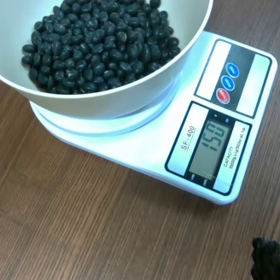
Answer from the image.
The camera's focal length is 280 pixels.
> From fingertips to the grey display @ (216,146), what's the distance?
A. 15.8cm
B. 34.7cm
A
